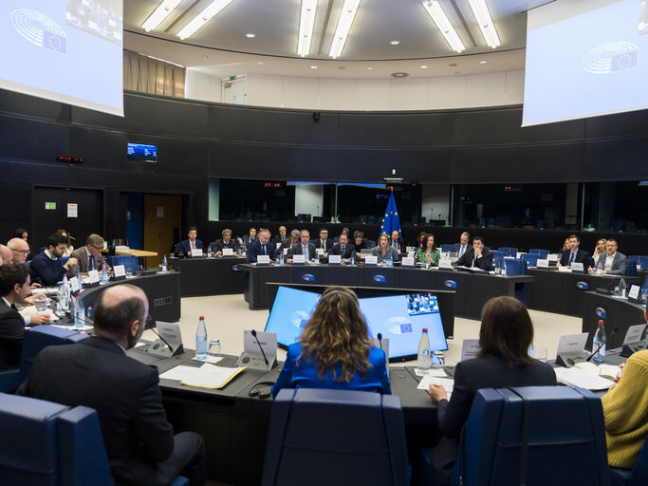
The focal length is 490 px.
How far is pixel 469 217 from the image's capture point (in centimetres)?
1172

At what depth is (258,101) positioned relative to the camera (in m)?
13.5

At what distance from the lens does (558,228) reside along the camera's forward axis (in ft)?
34.9

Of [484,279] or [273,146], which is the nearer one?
[484,279]

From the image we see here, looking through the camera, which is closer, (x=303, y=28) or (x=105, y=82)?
(x=105, y=82)

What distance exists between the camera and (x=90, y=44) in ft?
24.4

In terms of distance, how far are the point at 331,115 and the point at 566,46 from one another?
17.2ft

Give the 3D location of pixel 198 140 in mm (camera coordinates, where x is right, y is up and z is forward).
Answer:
(-2852, 2343, 11126)

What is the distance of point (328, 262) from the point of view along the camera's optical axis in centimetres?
836

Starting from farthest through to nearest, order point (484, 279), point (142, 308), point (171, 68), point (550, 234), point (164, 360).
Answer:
point (171, 68) → point (550, 234) → point (484, 279) → point (164, 360) → point (142, 308)

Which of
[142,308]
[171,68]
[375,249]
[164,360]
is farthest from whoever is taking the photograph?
[171,68]

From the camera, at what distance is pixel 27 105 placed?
27.6 feet

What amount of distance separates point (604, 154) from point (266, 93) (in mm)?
8433

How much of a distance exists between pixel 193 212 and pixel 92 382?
9.80m

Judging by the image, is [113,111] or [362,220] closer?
[113,111]

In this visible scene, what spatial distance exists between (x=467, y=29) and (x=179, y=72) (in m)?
7.45

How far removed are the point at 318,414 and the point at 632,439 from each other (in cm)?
144

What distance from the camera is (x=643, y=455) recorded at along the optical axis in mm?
1991

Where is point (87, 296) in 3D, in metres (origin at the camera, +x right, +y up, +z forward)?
(-2.36, -0.54, 4.87)

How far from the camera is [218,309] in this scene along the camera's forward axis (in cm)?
792

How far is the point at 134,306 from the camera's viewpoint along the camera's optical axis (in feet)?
6.55

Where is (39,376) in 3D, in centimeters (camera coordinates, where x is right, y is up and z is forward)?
(-107, -50, 184)

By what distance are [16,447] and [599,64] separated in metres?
9.26
